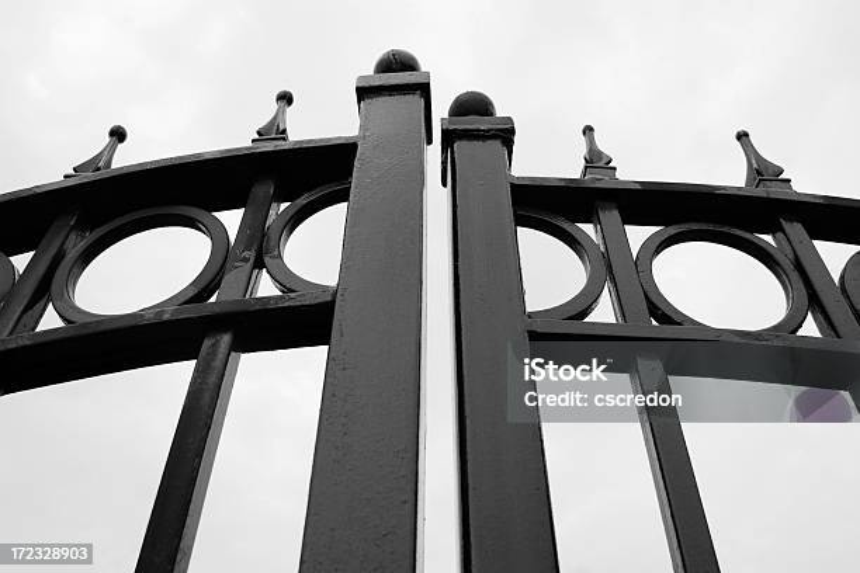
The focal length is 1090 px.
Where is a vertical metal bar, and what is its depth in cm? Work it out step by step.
Location: (656, 419)
Endpoints: (603, 202), (699, 570)
Size in the image = sqrt((699 - 603)**2 + (570 - 202)**2) = 380 px
Actual size ~ 22.6 cm
Distance from the camera = focal length * actual size / size in the image = 1090 * 22.6 / 380 = 64.8 cm
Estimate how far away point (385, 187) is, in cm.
76.3
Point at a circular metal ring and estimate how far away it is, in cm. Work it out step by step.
Location: (128, 231)
Endpoints: (51, 284), (226, 235)
Size in the image = sqrt((226 - 51)**2 + (284 - 235)**2) = 182 px
Actual size ~ 12.7 cm
Distance from the camera = focal length * actual size / size in the image = 1090 * 12.7 / 182 = 76.1 cm
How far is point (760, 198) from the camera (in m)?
0.806
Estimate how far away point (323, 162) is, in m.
0.806
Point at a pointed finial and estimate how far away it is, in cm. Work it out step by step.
Location: (101, 155)
Endpoints: (65, 177), (125, 131)
Size in the image = sqrt((125 - 65)**2 + (177 - 131)**2) = 76 px
Actual size ~ 5.9 cm
Distance from the camera = focal length * actual size / size in the image = 1090 * 5.9 / 76 = 84.6 cm
